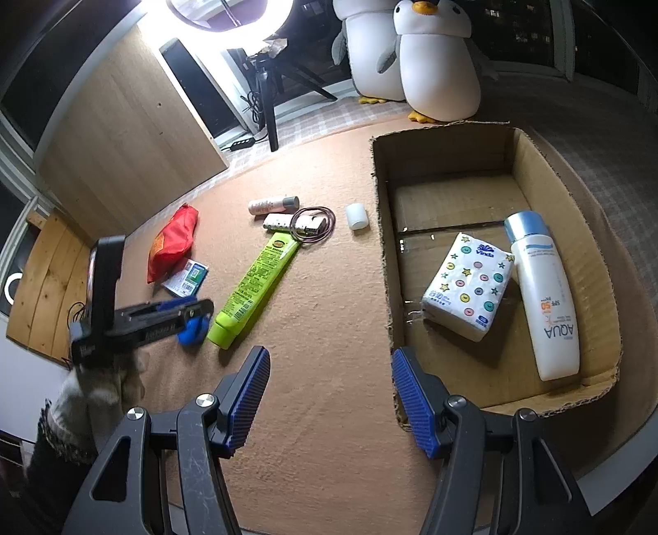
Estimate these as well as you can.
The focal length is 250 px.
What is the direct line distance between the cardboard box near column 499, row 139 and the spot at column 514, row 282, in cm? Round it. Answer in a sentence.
I get 16 cm.

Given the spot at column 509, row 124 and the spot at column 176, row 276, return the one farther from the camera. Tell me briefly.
Probably the spot at column 176, row 276.

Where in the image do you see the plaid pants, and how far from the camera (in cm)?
I can't see the plaid pants here.

